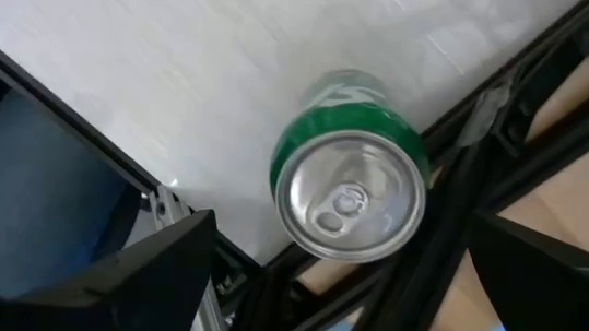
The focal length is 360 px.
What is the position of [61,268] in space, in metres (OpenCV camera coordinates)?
(-0.295, 0.130, 0.456)

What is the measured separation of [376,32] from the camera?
220 mm

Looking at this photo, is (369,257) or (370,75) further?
(370,75)

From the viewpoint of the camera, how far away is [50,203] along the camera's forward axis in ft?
1.437

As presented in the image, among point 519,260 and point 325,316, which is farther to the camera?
point 325,316

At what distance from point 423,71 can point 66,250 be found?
474 millimetres

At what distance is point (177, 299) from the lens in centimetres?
8.1

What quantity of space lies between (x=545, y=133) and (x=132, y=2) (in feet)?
0.940

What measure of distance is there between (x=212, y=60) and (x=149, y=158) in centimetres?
9.6

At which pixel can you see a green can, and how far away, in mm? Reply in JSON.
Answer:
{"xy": [354, 184], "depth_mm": 127}

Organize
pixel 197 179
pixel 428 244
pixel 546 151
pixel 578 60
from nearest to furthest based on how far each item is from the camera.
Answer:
pixel 428 244
pixel 578 60
pixel 546 151
pixel 197 179

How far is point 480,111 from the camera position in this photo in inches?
7.59

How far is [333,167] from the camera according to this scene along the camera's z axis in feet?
0.418

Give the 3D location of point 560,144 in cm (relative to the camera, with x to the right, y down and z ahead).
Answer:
(16.7, -1.3, 21.2)

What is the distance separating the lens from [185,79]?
25.1 centimetres

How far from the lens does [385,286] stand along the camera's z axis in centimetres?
15.1

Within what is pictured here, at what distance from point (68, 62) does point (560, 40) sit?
0.320 meters

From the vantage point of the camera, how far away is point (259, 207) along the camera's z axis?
28.3cm
